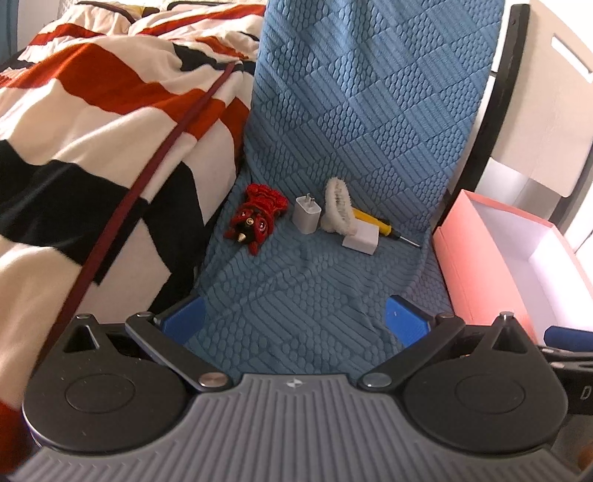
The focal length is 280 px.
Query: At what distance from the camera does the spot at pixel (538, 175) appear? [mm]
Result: 423 millimetres
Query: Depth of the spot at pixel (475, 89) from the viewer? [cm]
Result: 34.8 centimetres
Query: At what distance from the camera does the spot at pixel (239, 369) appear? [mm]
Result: 286 millimetres
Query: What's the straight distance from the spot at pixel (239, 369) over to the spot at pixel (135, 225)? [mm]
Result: 189 millimetres
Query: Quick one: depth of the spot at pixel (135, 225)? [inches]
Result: 8.6 inches
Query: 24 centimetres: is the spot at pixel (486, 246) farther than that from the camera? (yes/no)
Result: yes
